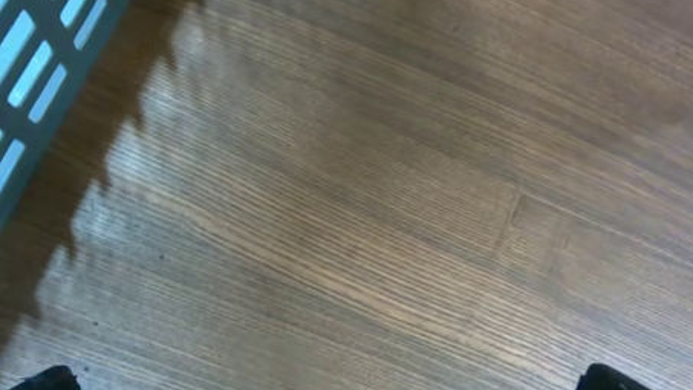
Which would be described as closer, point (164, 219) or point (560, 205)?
point (164, 219)

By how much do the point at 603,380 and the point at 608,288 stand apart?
23.3cm

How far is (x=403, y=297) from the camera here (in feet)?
0.882

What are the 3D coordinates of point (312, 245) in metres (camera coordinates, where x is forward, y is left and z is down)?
(0.265, 0.018, 0.027)

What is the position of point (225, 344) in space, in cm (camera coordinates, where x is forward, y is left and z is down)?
(24.8, 6.2, 7.7)

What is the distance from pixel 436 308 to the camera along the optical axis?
271mm

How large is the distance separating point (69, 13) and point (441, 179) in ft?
0.642

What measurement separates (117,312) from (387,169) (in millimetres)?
161

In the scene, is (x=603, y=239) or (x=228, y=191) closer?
(x=228, y=191)

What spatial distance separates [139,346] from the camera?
0.791ft

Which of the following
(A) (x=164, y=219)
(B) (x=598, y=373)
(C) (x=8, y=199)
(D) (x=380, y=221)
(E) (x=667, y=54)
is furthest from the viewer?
(E) (x=667, y=54)

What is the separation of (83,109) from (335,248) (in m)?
0.151

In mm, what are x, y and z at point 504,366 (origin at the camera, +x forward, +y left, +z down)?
(273, -87, 95)

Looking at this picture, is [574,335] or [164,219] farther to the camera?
[574,335]

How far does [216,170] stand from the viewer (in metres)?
0.263

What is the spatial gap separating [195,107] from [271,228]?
0.252 feet

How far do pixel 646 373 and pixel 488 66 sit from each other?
20.3 centimetres

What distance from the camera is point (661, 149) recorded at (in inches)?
12.34

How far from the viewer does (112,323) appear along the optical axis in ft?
0.789

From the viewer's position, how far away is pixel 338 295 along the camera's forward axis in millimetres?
263

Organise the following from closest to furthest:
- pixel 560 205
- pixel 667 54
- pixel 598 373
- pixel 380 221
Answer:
pixel 598 373 < pixel 380 221 < pixel 560 205 < pixel 667 54

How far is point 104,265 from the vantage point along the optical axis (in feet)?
0.802

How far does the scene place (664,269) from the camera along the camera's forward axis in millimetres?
300
